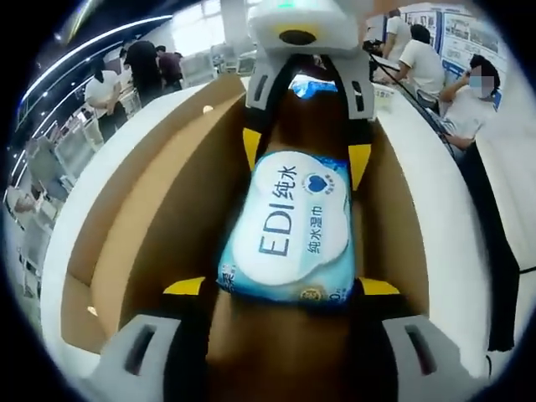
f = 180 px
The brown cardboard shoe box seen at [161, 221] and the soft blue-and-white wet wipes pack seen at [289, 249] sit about 8.1 centimeters from each other.
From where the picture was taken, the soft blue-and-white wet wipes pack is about 10.3 centimeters away.
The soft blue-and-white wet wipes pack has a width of 7.9 centimeters.
